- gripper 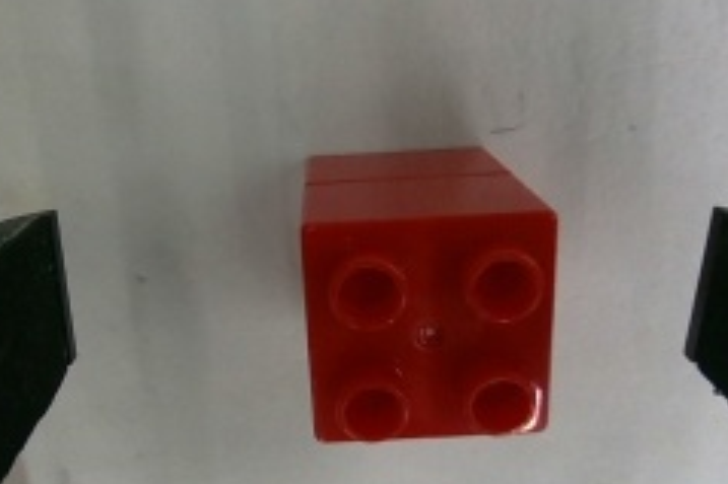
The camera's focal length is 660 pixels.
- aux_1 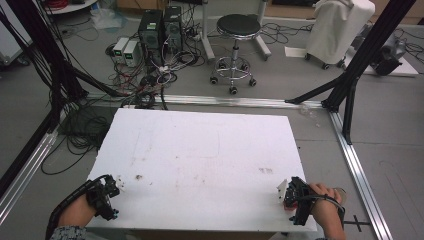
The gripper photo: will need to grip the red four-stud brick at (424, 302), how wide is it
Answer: 1.2 inches
